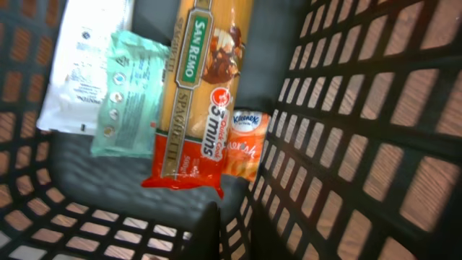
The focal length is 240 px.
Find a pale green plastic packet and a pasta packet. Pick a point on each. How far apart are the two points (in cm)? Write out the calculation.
Pale green plastic packet: pixel (137, 55), depth ≈ 23.3 cm
Pasta packet: pixel (204, 65), depth ≈ 23.5 cm
Difference across the image ≈ 6.7 cm
Depth difference = 23.5 - 23.3 = 0.2 cm
Distance = √(difference across the image² + depth difference²) = √(6.7² + 0.2²) = 6.7 cm
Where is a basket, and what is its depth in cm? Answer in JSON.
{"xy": [351, 198], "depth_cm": 12.3}
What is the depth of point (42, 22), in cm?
20.4
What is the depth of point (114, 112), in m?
0.239
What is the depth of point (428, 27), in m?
0.106
